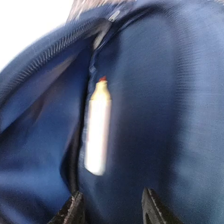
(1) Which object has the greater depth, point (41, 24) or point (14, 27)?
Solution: point (41, 24)
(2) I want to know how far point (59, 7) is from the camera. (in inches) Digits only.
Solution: 19.7
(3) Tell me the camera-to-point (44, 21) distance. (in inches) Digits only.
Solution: 18.9
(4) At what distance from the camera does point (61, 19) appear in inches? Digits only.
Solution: 20.4
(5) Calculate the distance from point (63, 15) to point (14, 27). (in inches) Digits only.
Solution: 7.7
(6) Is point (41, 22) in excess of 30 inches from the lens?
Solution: No.
